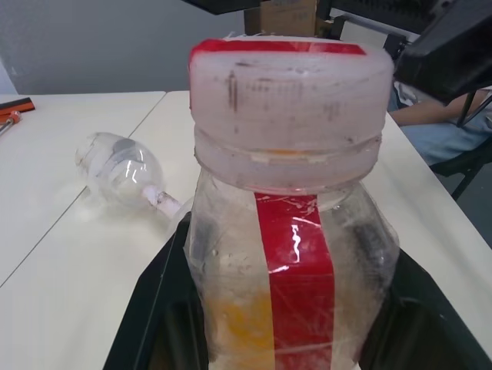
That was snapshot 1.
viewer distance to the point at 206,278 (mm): 61
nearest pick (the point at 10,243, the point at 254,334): point at 254,334
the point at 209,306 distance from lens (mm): 61
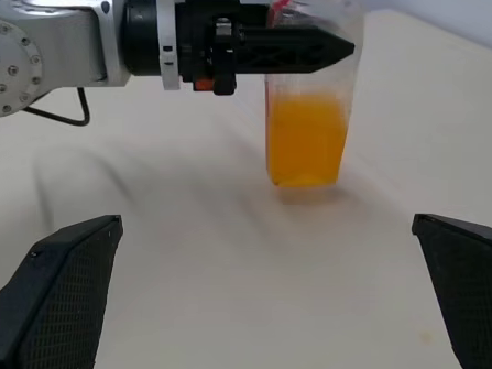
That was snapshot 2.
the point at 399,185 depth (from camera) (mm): 379
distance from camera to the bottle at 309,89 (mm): 301
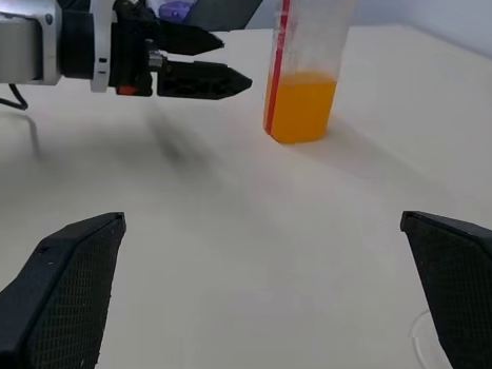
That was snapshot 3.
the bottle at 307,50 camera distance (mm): 350
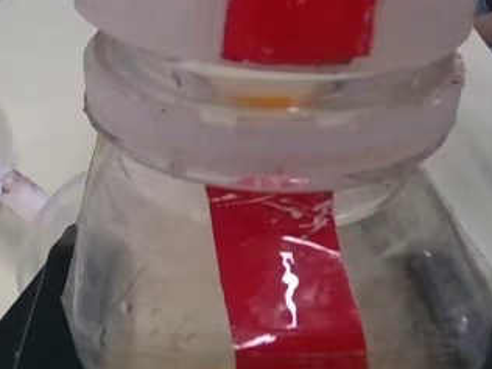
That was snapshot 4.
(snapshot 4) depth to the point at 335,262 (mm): 60
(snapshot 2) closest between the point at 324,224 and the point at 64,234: point at 64,234
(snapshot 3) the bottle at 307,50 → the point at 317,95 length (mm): 45
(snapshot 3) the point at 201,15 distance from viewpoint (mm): 1063
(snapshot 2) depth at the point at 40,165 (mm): 377
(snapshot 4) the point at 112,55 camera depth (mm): 60
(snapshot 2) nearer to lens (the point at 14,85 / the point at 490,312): point at 490,312
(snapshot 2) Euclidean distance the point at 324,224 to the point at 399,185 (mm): 90
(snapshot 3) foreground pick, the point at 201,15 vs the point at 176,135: point at 176,135
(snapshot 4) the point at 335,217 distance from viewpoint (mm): 62
